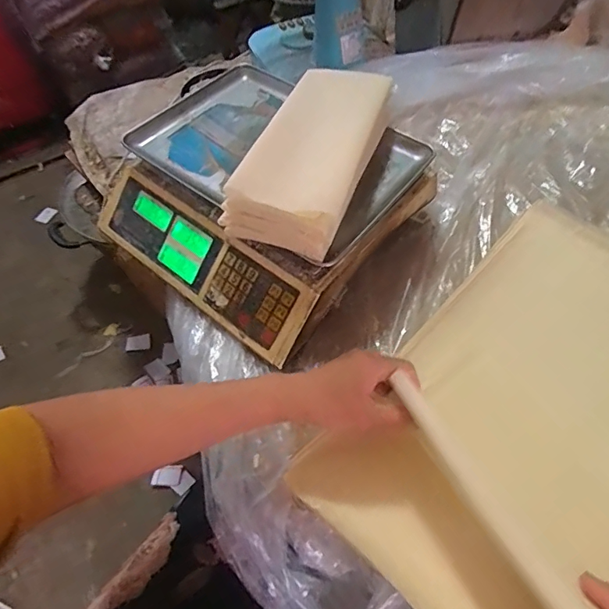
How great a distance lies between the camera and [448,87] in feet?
2.392

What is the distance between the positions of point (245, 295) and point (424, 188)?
262 mm

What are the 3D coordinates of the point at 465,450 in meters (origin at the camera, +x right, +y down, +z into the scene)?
(0.164, 0.147, 0.454)

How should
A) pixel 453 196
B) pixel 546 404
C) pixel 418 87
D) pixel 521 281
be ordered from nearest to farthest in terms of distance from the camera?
pixel 546 404 → pixel 521 281 → pixel 453 196 → pixel 418 87

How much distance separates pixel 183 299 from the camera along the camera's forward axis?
56.0 cm

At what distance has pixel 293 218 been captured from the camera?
1.422 feet

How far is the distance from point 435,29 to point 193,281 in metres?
0.612

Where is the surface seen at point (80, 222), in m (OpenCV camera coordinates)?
(-0.492, -0.181, 1.002)

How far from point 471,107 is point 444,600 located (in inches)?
27.61

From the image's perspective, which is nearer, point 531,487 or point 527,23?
point 531,487

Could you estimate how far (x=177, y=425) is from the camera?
38.0cm

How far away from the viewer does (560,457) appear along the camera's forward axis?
0.437m

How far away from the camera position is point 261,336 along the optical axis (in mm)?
505

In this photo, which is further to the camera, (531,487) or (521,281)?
(521,281)

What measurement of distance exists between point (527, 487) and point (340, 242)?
306 millimetres

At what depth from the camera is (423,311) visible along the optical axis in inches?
21.99

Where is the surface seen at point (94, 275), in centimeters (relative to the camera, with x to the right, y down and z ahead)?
(-53.3, -7.6, 116.3)

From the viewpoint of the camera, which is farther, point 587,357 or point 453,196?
point 453,196

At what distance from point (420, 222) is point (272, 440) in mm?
349

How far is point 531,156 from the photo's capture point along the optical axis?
67.1 centimetres

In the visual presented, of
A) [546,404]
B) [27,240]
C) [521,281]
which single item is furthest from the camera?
[27,240]

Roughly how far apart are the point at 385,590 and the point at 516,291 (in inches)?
13.62

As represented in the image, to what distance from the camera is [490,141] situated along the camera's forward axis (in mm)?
698
